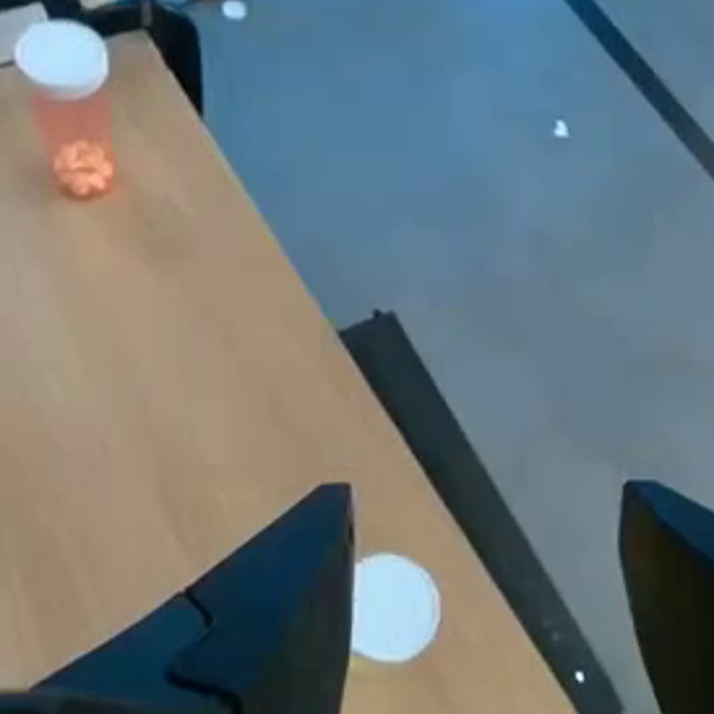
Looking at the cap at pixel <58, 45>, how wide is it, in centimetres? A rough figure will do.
3

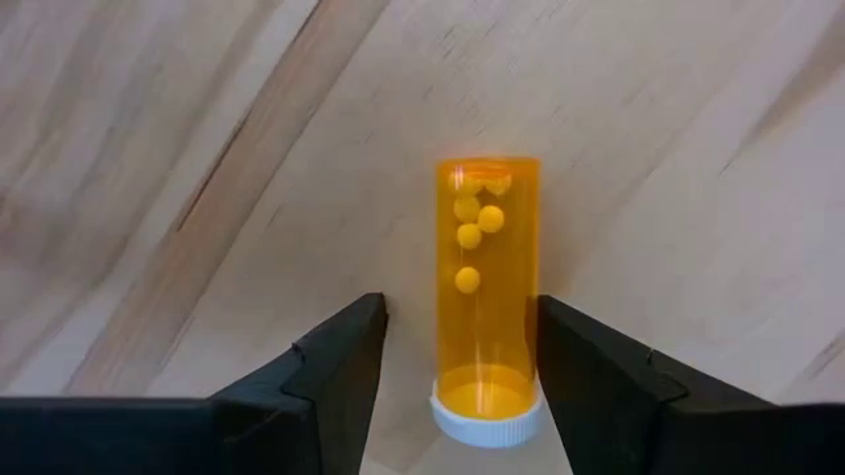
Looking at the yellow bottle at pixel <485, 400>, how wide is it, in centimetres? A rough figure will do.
2

